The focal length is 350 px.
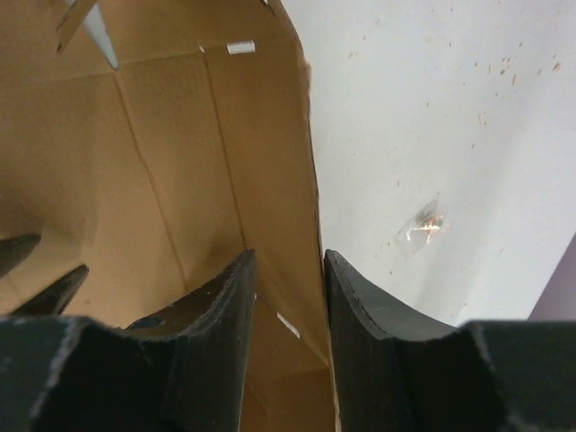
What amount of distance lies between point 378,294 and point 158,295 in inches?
7.88

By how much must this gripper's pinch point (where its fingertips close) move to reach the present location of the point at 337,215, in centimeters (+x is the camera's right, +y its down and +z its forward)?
(4.2, -1.4, 15.2)

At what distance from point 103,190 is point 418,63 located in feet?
0.84

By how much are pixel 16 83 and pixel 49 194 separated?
60 mm

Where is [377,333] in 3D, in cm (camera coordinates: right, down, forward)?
(1.7, 2.3, 6.7)

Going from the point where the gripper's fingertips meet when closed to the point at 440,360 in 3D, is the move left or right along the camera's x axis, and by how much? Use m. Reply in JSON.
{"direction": "right", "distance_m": 0.019}

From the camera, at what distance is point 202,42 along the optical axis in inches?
8.21

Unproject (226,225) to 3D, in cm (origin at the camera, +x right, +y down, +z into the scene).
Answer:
(-4.6, 0.9, 25.8)

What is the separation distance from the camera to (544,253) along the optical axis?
0.49 m

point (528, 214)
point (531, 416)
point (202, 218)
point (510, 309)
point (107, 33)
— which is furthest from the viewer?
point (510, 309)

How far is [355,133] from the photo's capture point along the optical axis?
0.28 meters

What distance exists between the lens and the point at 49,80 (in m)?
0.19

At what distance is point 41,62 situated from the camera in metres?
0.18

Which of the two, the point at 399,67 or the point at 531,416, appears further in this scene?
the point at 399,67

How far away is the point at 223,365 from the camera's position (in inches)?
3.29

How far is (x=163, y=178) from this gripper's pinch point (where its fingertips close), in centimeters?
11.9

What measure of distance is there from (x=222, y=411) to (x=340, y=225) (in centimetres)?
23.3

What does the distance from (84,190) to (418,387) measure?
0.711ft

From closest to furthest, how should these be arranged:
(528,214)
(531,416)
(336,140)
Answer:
(531,416)
(336,140)
(528,214)

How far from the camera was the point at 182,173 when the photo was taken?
0.23 metres

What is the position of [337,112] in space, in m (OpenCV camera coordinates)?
(0.036, -0.075, 0.269)

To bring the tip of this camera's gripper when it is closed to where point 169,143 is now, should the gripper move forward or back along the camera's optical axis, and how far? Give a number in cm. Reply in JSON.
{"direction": "forward", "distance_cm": 7.4}

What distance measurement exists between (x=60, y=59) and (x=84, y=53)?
12mm

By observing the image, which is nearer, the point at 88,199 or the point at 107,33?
the point at 107,33

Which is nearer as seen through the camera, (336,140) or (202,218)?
(202,218)

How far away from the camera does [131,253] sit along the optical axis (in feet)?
0.77

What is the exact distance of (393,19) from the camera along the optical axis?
0.876 ft
